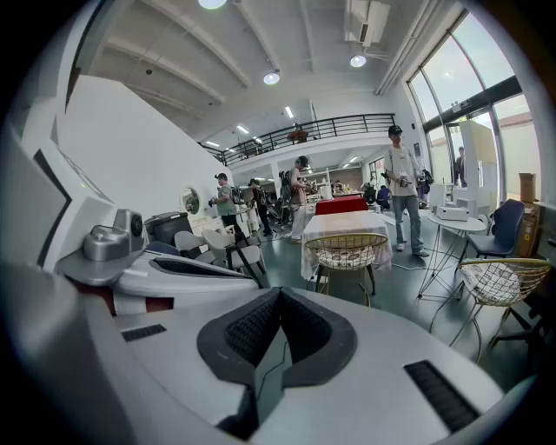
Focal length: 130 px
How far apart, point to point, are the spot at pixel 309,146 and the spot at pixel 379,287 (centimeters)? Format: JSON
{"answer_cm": 467}
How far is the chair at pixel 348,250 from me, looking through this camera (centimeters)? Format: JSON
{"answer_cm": 94}
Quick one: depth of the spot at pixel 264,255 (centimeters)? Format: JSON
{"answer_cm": 225}
